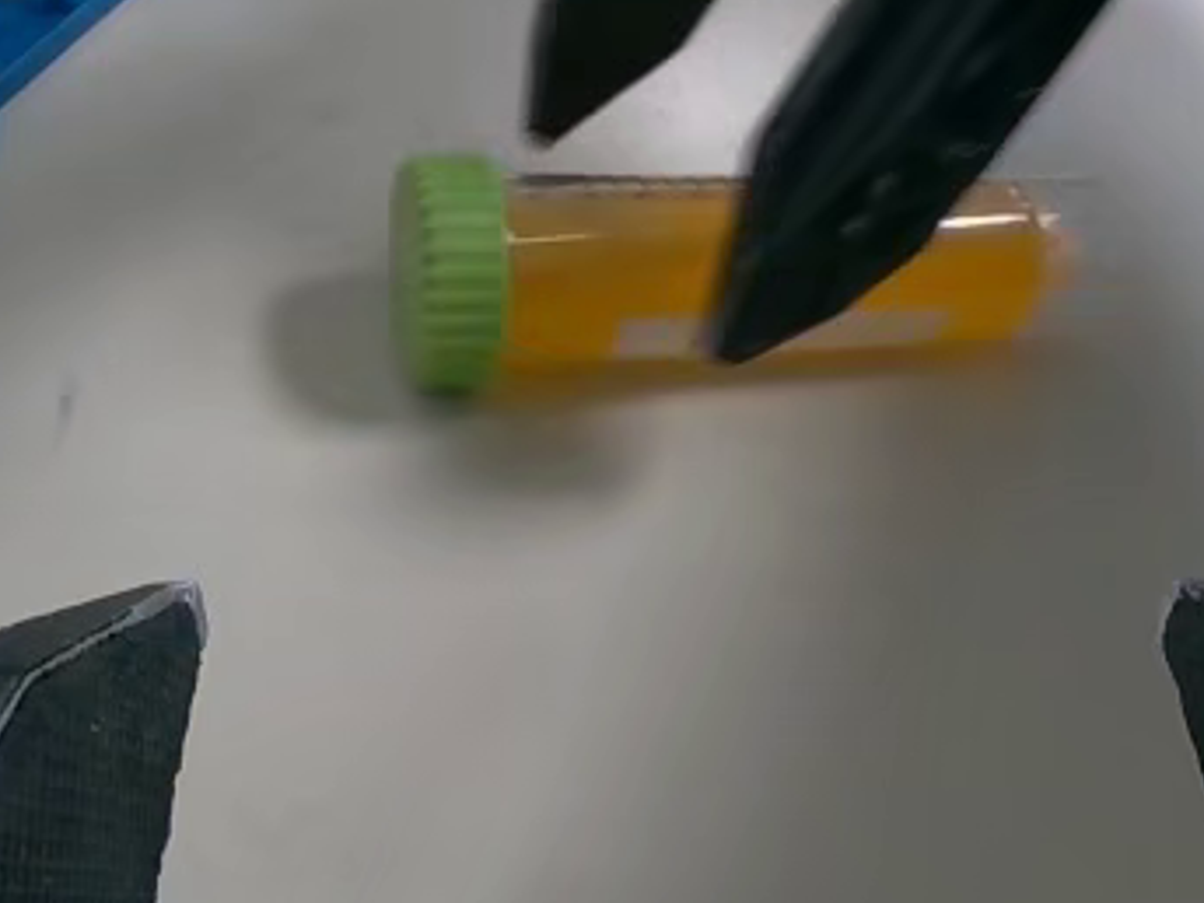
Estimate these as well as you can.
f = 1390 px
the green cap at (453,260) max extent (mm) ... 34
the green cap at (453,260) depth estimate (mm) ... 190
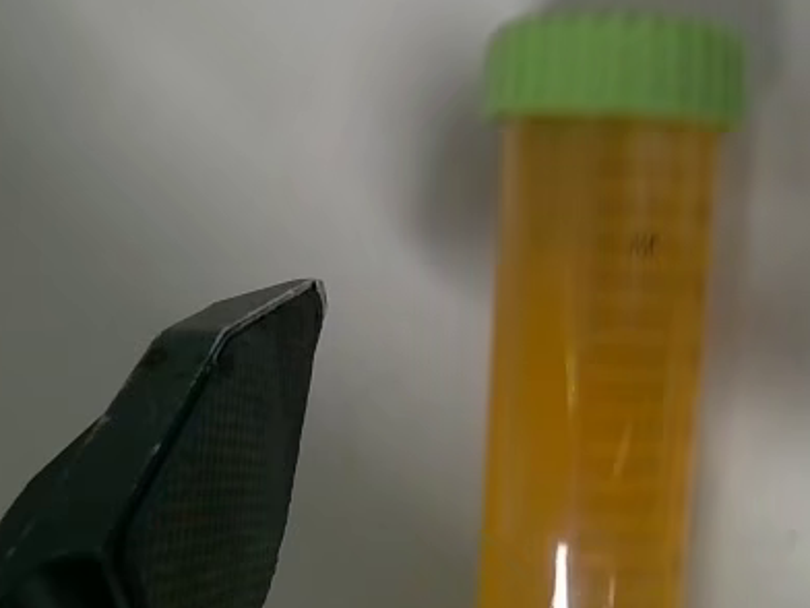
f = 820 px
the green cap at (569,65) depth estimate (mm) ... 97
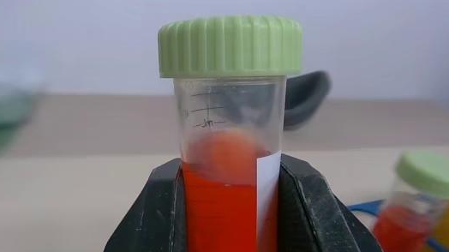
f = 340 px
the green cap at (224,46) depth estimate (mm) ... 67
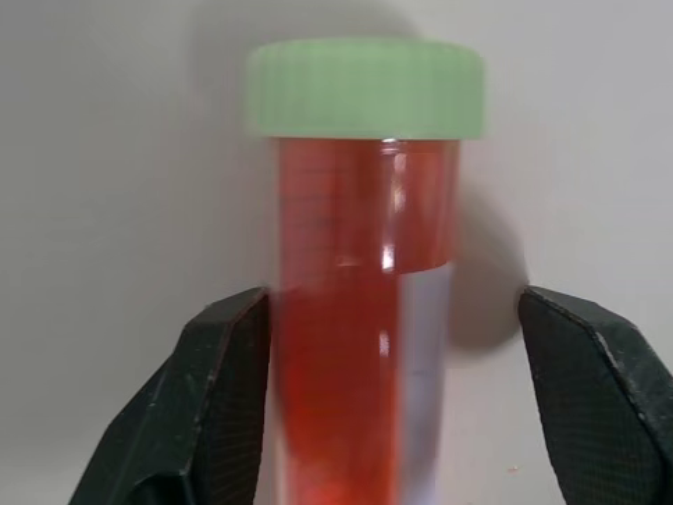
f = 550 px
the green cap at (348,89) depth estimate (mm) ... 73
